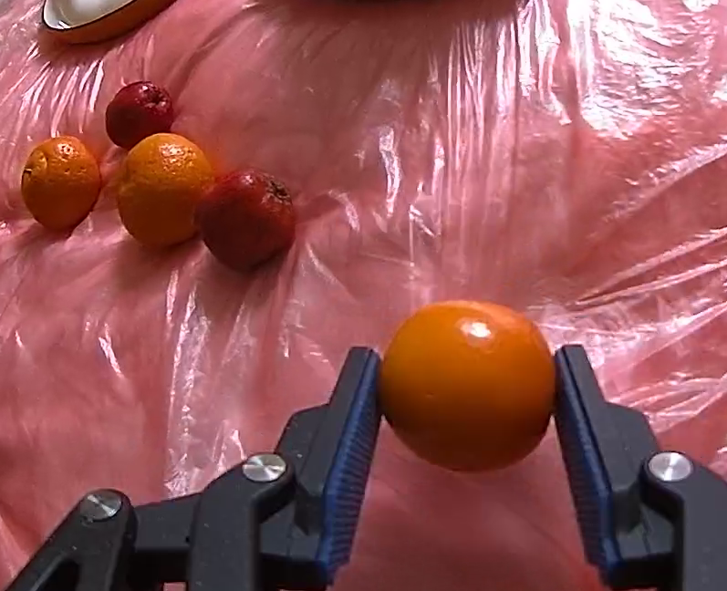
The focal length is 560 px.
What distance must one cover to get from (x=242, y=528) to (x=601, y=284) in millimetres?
110

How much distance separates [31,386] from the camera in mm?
200

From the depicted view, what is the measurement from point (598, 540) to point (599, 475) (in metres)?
0.011

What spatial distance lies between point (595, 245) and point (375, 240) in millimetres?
66

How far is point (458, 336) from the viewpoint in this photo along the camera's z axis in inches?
4.20

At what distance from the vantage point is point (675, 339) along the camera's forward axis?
126mm

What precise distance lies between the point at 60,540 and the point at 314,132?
0.553ft

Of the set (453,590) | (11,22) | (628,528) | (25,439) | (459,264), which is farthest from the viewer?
(11,22)

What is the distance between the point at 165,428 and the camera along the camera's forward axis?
172 mm

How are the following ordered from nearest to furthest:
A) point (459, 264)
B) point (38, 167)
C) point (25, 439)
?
1. point (459, 264)
2. point (25, 439)
3. point (38, 167)

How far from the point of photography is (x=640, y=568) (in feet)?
0.214

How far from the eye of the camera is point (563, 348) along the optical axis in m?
0.110

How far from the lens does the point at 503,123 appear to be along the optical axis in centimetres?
17.1

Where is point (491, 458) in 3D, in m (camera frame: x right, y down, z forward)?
(0.024, 0.033, 0.106)

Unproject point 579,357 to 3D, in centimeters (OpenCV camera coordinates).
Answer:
(4.3, 1.3, 10.7)

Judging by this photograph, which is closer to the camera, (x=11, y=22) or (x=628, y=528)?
(x=628, y=528)

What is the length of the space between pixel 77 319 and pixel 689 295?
219 mm

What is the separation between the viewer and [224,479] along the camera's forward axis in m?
0.084

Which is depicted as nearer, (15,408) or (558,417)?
(558,417)

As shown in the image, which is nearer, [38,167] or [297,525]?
[297,525]

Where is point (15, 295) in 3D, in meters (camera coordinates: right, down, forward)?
(-0.168, 0.006, 0.232)

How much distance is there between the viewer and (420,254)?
161mm

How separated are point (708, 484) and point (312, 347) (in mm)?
122
